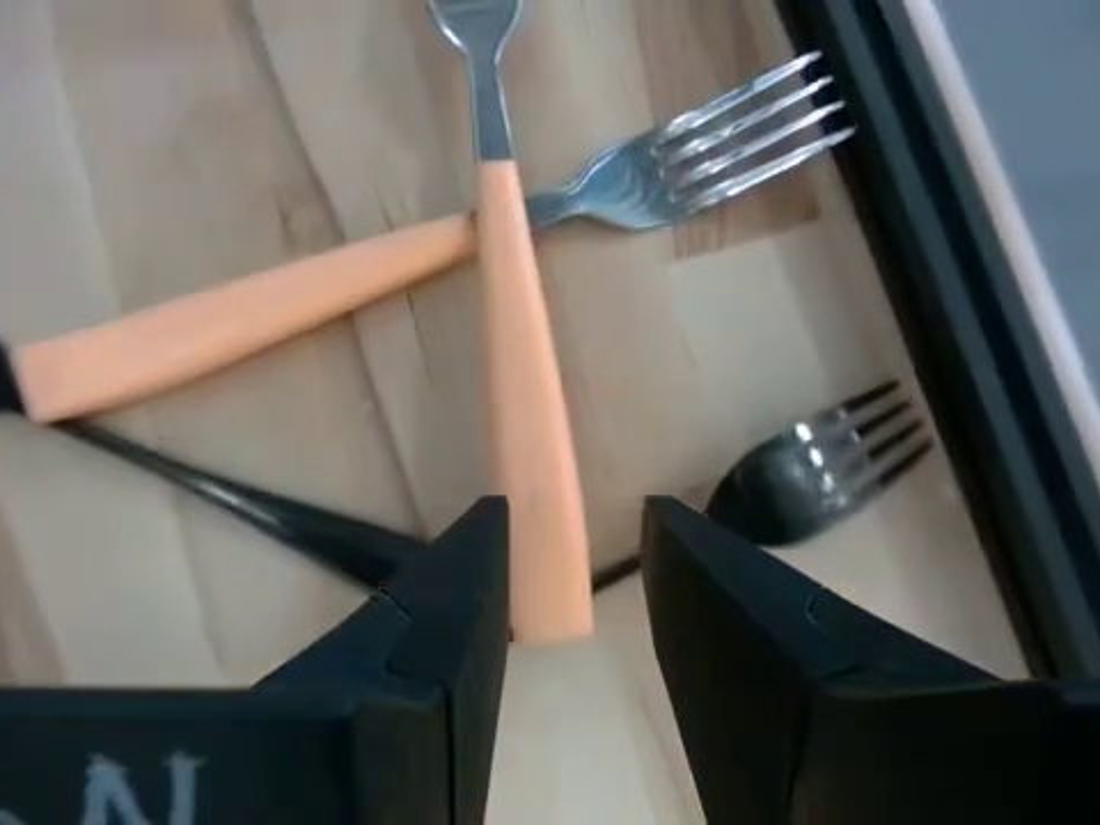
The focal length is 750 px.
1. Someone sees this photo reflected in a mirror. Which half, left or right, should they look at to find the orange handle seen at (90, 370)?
right
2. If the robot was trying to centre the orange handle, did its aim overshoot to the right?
yes
